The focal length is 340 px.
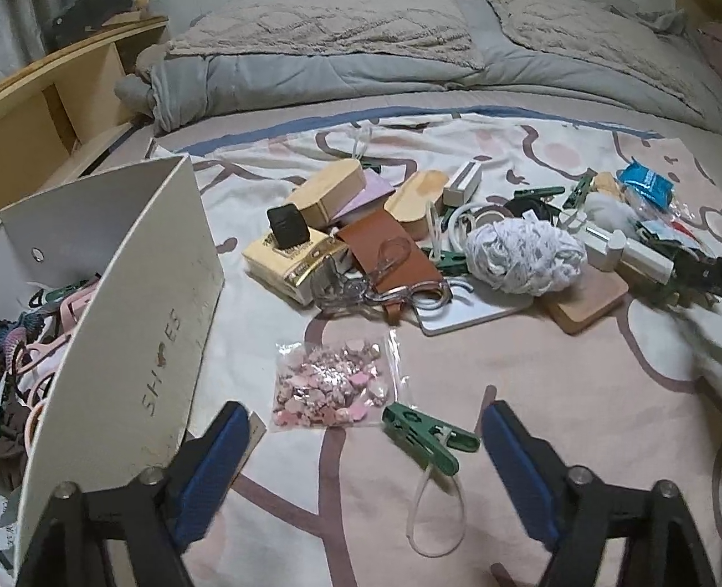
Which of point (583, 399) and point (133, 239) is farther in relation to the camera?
point (583, 399)

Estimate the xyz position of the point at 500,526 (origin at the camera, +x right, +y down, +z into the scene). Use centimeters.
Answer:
(6.8, 11.1, 12.5)

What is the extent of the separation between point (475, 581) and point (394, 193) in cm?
28.8

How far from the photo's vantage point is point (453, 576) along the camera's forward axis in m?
0.113

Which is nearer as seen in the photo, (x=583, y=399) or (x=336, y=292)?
(x=583, y=399)

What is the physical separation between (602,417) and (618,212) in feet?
0.607

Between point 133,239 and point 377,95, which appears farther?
point 377,95

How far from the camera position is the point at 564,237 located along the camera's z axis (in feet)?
0.626

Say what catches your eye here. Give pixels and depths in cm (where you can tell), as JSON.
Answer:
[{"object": "white shoe box", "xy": [143, 323], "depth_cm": 14.3}, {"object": "wooden shelf", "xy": [5, 118]}, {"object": "patterned blanket", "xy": [559, 378], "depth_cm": 17.6}]

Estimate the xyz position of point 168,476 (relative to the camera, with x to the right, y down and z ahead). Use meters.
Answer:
(-0.048, 0.044, 0.065)

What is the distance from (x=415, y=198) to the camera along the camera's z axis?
0.936 feet

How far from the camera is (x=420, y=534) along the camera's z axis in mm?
131

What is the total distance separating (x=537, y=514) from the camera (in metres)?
0.061

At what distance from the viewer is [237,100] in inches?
23.11

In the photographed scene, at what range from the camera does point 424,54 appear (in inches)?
22.59

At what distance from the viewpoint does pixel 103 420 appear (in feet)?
0.332

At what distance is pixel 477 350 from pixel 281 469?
0.134 meters

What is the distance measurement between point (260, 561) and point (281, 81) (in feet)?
2.373
